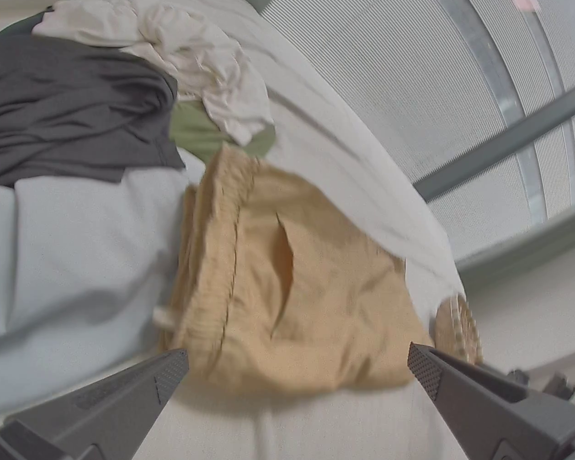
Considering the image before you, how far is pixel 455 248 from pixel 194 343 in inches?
74.38

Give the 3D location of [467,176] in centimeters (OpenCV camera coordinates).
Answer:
(103.1, -30.9, 112.9)

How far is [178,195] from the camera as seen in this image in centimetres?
18.0

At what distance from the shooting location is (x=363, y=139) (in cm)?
82.6

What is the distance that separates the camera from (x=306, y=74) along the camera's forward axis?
2.420 ft

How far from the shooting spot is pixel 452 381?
0.192 feet

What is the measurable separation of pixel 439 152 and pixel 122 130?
151.3cm

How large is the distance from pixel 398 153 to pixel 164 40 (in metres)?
1.329

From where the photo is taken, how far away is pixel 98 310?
0.390 ft

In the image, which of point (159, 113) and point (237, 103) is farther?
point (237, 103)

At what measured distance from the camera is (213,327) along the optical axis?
0.132 meters

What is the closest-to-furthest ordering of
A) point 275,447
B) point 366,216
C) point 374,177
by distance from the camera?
point 275,447 < point 366,216 < point 374,177

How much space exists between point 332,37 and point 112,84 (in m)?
1.122

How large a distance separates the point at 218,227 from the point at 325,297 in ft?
0.540

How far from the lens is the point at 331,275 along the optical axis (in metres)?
0.294

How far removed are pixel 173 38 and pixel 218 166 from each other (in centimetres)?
20.7

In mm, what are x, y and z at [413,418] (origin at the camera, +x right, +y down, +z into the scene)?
(212, 320, 302)

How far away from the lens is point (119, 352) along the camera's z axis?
12.2 cm

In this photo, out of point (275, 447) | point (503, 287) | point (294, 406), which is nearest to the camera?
point (275, 447)

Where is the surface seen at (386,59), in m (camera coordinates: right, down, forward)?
(0.470, -0.819, 0.928)

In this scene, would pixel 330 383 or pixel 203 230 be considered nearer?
pixel 203 230

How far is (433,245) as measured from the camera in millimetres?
912

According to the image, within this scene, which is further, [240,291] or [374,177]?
[374,177]
